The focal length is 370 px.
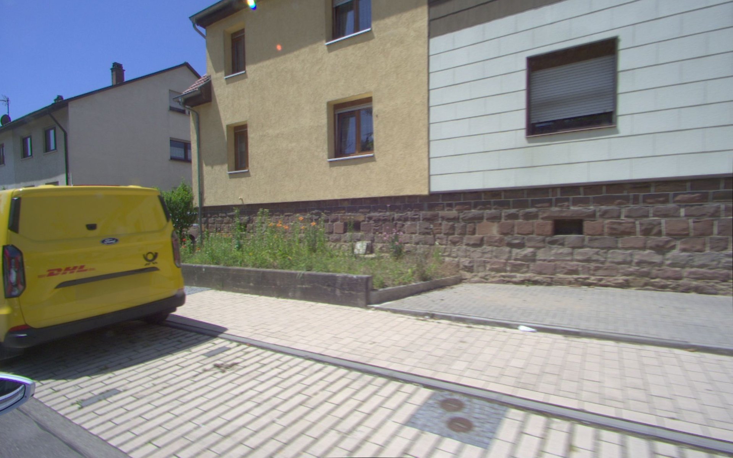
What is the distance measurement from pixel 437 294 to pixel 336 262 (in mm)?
2195

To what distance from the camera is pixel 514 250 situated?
289 inches

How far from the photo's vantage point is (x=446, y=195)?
8.02 meters

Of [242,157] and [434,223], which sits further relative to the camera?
[242,157]

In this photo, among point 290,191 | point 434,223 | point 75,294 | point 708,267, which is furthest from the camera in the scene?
point 290,191

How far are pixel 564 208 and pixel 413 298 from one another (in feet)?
10.6

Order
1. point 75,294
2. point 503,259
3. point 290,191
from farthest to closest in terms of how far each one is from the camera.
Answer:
point 290,191
point 503,259
point 75,294

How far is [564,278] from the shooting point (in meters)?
6.86

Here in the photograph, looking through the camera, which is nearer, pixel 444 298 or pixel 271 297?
pixel 444 298

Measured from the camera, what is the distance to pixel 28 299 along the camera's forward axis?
151 inches

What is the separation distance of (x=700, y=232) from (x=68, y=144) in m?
24.0

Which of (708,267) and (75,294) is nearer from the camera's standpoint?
(75,294)

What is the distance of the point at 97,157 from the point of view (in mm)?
19246

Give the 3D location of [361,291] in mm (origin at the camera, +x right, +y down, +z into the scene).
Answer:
(-83, 861, 6065)

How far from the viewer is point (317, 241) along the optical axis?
8525 mm

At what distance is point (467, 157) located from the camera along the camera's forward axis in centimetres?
771

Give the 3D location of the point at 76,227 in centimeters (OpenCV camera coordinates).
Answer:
(-325, -9, 419)

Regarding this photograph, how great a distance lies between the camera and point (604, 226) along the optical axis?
6520mm

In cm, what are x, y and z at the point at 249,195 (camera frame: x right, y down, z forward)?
(-356, -117, 1136)

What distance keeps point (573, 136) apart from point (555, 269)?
92.3 inches

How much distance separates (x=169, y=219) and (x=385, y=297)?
3416 millimetres

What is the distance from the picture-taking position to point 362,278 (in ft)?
19.9

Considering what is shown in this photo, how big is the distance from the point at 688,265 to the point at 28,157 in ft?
96.0
